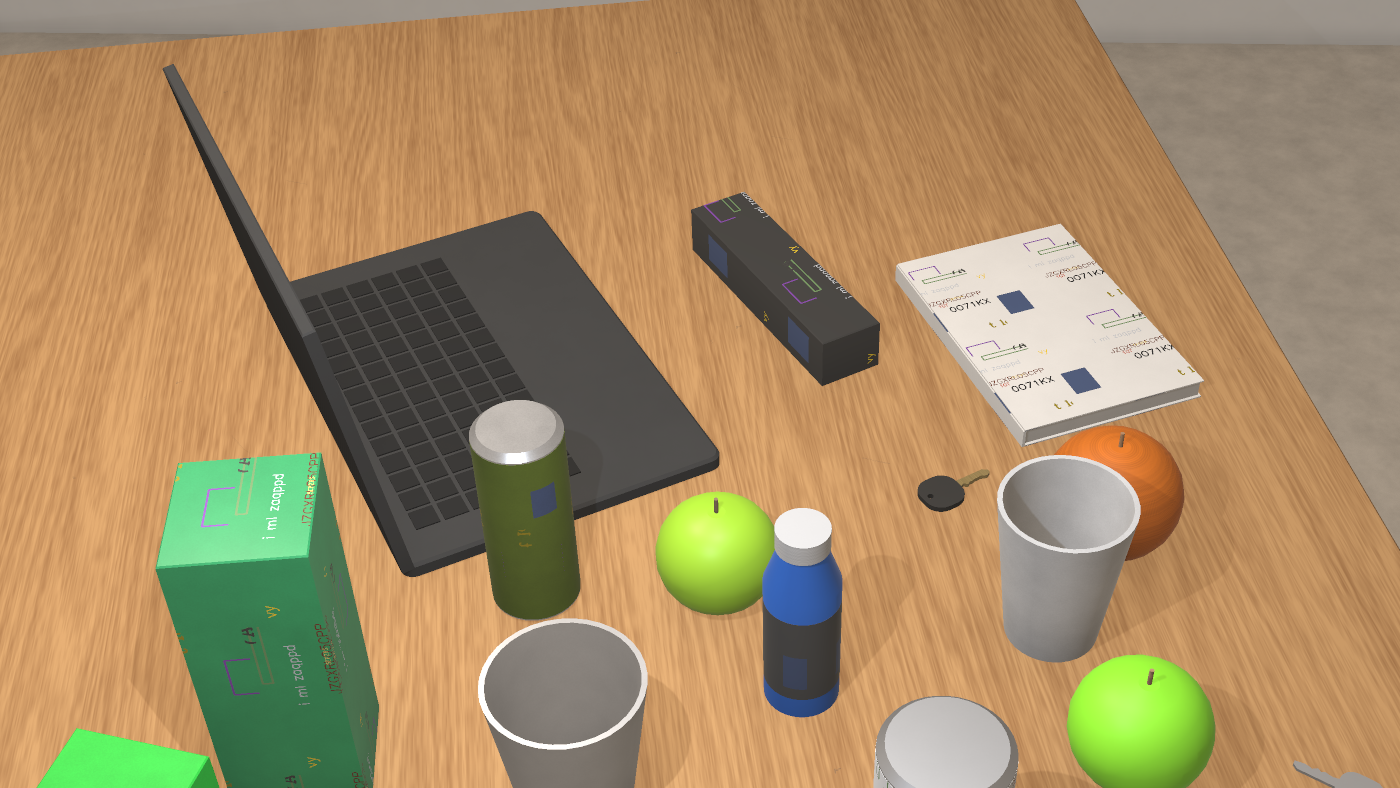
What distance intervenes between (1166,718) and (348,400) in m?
0.58

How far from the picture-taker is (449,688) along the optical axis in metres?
1.02

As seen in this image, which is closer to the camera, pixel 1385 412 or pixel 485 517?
pixel 485 517

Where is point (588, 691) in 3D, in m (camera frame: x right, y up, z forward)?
(-0.059, -0.159, 0.947)

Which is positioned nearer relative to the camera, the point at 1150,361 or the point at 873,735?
the point at 873,735

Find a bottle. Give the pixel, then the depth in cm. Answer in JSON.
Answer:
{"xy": [802, 616], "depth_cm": 93.9}

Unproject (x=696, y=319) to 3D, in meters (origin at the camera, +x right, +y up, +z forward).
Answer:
(-0.002, 0.053, 1.270)

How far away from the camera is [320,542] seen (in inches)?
33.86

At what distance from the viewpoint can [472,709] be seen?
3.295ft

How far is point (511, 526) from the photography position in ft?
3.28

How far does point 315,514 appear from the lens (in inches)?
33.55

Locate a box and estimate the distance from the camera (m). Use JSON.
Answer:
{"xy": [270, 622], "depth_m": 0.852}

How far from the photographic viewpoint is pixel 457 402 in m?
1.19

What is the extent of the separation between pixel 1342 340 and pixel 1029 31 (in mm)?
1274

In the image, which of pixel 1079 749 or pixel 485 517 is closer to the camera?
pixel 1079 749

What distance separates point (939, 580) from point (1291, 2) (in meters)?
2.50

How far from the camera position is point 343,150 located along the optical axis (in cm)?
145.5

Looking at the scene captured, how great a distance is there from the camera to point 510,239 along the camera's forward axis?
4.368ft

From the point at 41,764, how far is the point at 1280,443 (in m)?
0.78
